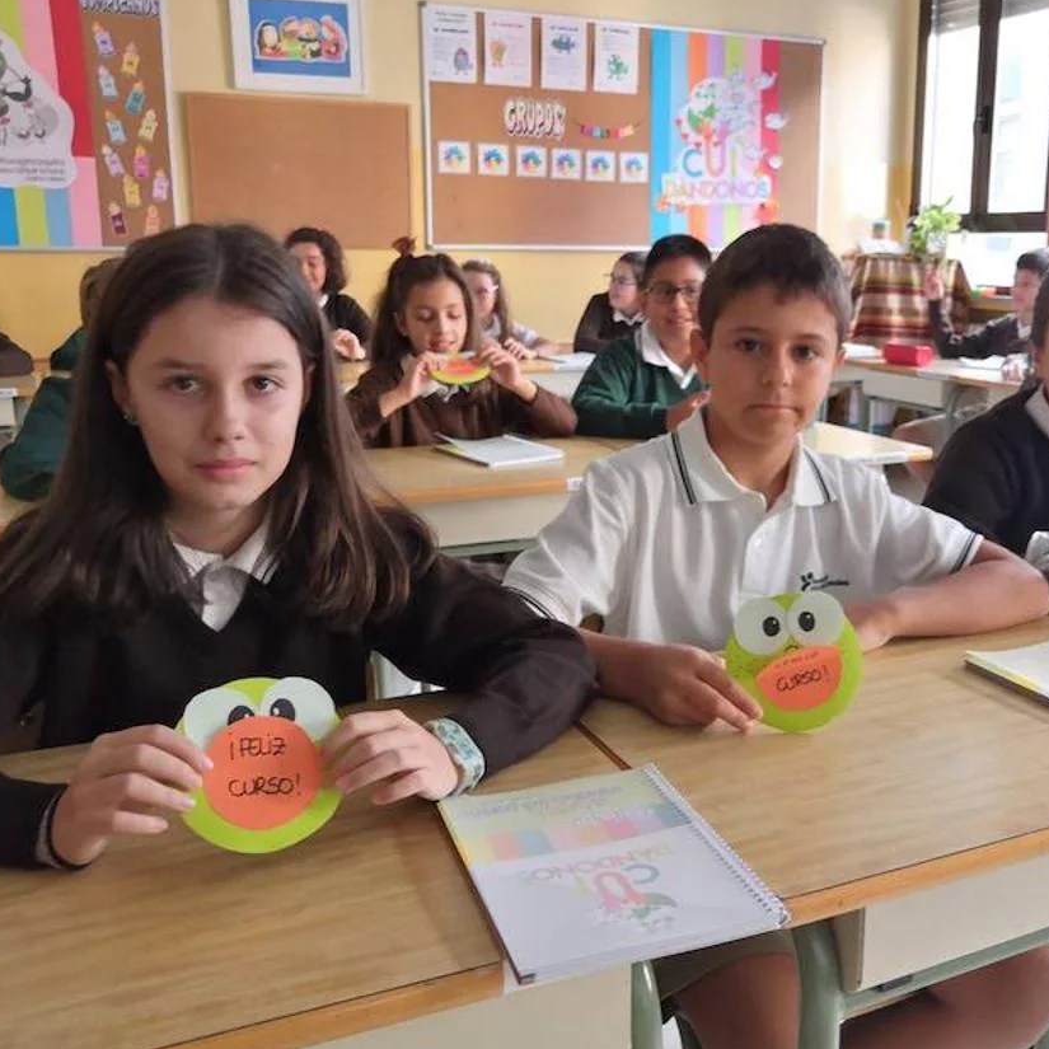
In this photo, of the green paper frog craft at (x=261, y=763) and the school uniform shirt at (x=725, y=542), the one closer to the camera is the green paper frog craft.
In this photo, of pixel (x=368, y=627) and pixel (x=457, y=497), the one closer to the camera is pixel (x=368, y=627).
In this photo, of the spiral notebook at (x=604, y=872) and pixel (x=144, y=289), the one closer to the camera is the spiral notebook at (x=604, y=872).
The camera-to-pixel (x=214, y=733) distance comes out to 1.2 metres.
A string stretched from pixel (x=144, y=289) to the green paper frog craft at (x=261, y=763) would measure 0.4 metres.
